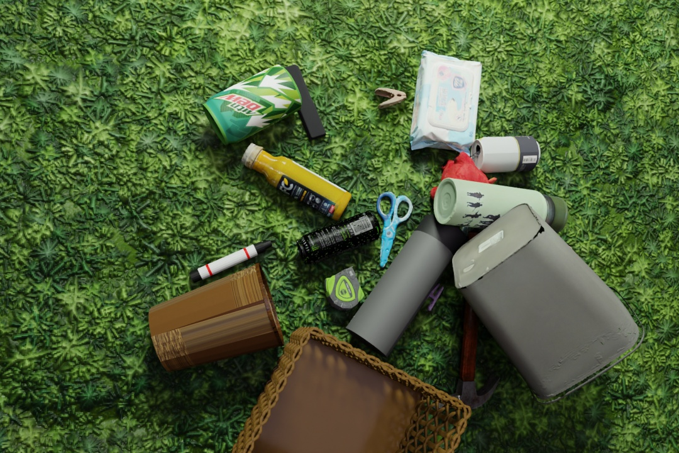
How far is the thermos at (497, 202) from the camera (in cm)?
97.2
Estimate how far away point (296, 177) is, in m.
0.935
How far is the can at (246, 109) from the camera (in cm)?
95.0
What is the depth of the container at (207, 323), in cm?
86.7
